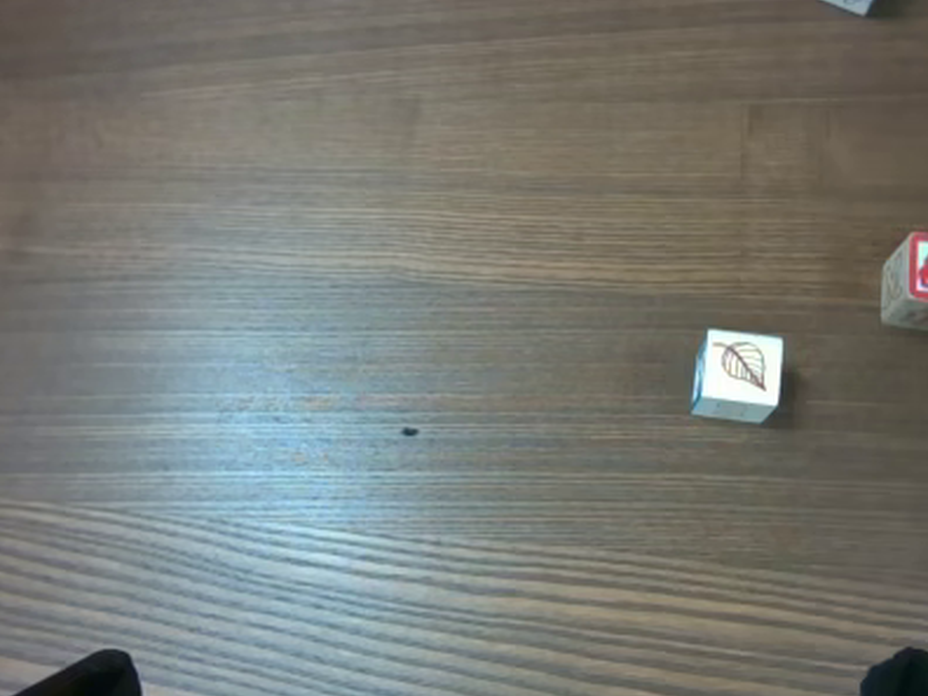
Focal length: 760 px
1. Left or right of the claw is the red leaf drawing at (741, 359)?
right
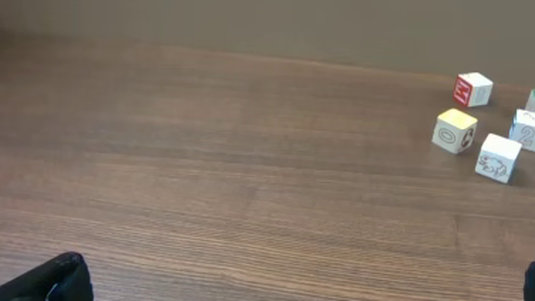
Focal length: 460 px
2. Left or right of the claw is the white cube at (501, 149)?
right
